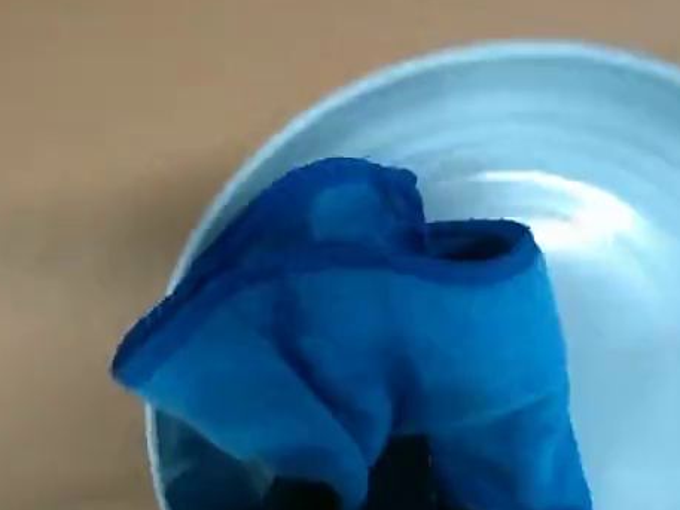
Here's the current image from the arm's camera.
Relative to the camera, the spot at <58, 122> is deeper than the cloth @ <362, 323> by 4.7 centimeters.
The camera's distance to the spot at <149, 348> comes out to 13.3 centimeters.
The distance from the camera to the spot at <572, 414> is 16.1 centimeters.
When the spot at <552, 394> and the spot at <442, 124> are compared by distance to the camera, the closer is the spot at <552, 394>.
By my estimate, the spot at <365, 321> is 13.1 centimeters from the camera.
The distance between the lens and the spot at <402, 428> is 13.5 centimeters.
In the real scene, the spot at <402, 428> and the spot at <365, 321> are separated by 2.8 centimeters, point to point.
